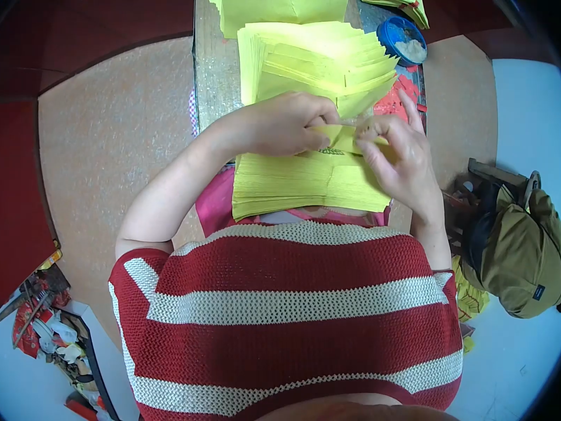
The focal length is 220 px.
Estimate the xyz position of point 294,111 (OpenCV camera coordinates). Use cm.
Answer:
(1.4, -9.2, 18.5)

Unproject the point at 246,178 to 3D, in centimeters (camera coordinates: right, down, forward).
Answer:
(-3.9, -3.7, 24.4)

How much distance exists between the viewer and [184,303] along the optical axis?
17.2cm

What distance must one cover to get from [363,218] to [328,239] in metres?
0.099

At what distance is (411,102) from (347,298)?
228 mm

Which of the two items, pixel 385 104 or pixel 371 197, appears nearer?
pixel 371 197

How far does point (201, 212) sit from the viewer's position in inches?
15.65

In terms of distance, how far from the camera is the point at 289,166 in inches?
9.79

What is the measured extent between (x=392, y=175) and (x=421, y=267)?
0.103 metres

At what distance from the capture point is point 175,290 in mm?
188

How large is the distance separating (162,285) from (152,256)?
5.5 centimetres

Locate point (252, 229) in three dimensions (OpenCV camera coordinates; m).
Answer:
(-0.028, 0.018, 0.209)

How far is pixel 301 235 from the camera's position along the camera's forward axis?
0.700 ft

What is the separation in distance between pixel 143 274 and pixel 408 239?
0.299 metres

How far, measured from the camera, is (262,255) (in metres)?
0.192

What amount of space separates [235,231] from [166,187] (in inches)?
3.59

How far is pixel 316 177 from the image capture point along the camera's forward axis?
25.4cm

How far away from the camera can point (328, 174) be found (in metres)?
0.255

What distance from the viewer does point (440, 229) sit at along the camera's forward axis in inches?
8.83

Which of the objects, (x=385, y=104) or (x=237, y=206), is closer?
(x=237, y=206)
